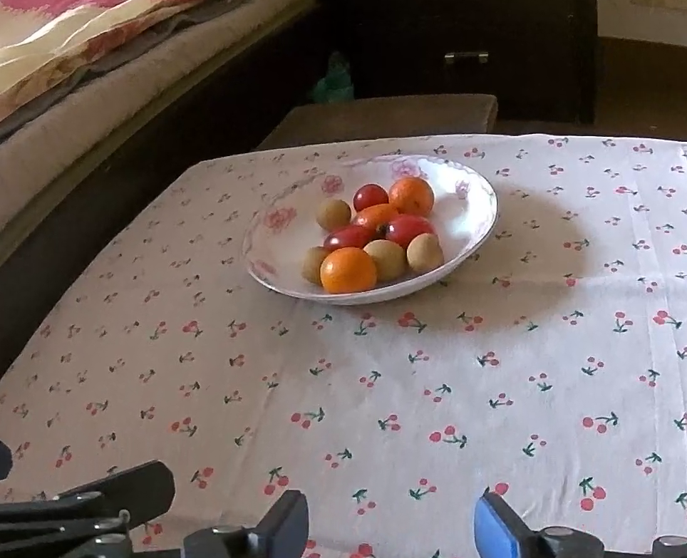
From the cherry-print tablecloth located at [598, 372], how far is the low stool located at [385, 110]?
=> 47.1 cm
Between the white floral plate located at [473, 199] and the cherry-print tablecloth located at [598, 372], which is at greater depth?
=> the white floral plate
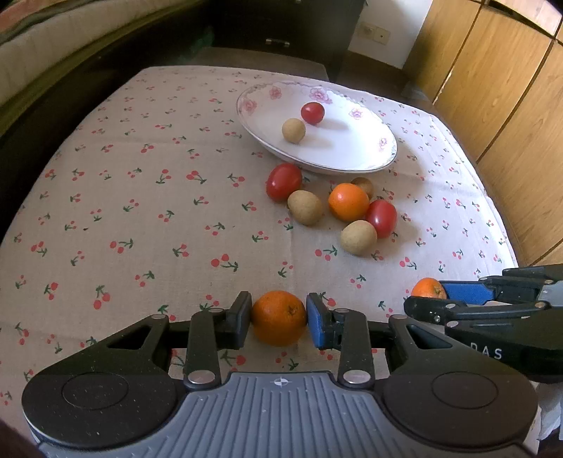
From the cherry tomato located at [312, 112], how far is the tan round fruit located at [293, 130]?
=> 5.3 cm
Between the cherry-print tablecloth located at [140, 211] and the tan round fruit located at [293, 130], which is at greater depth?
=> the tan round fruit
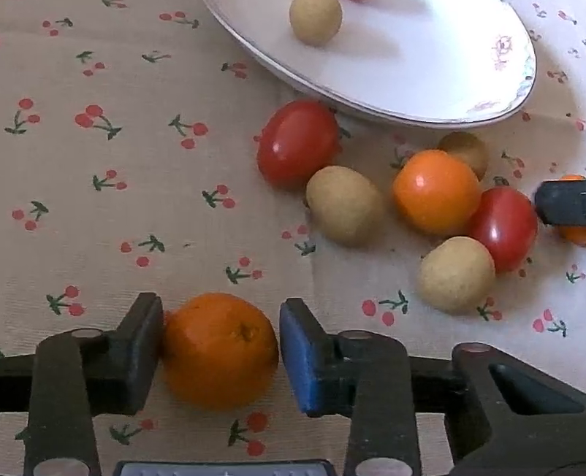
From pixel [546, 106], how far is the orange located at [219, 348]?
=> 25.4 cm
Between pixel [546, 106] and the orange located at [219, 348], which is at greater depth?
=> pixel [546, 106]
